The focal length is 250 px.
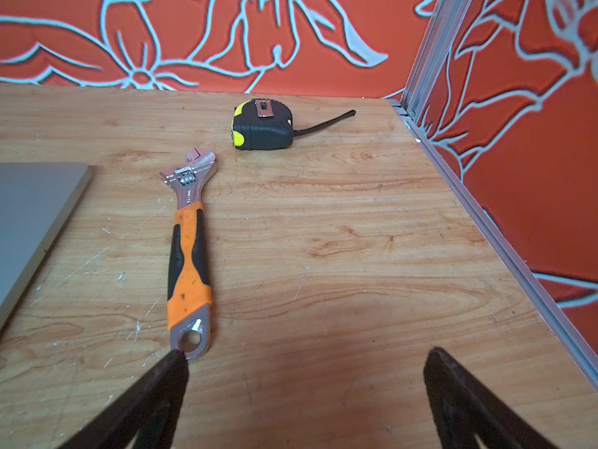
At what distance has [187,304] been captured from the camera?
6.84 inches

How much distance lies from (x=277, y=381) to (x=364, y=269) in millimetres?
107

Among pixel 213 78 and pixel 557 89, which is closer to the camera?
pixel 557 89

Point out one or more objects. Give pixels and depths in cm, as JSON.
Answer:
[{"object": "wrench", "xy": [188, 256], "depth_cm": 19.6}]

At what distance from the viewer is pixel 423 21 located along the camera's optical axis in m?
0.401

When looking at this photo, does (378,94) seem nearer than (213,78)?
No

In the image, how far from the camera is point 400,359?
0.571 ft

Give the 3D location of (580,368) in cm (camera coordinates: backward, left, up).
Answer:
(-17.9, -20.9, -9.9)

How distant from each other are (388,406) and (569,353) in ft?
0.510

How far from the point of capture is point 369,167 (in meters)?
0.313

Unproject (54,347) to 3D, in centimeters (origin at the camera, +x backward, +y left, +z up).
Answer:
(-16.5, 15.4, -7.2)

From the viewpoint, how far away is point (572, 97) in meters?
0.242

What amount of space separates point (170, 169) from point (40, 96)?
0.273 m

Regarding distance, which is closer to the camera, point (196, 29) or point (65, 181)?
point (65, 181)

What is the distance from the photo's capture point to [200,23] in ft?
1.203

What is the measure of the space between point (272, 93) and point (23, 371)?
1.412 ft

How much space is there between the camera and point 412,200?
280 millimetres

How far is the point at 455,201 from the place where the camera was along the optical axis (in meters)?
0.284
